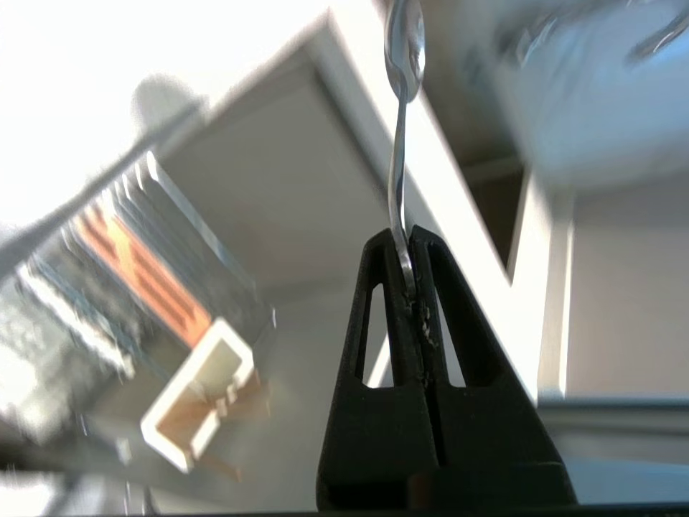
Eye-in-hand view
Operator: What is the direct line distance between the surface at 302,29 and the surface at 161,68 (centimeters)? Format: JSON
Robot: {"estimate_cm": 16.1}
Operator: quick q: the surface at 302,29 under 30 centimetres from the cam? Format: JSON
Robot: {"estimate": false}
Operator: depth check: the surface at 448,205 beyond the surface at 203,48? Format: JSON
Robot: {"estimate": true}
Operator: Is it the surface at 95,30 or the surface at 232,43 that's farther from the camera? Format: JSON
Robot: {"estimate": "surface at 232,43"}
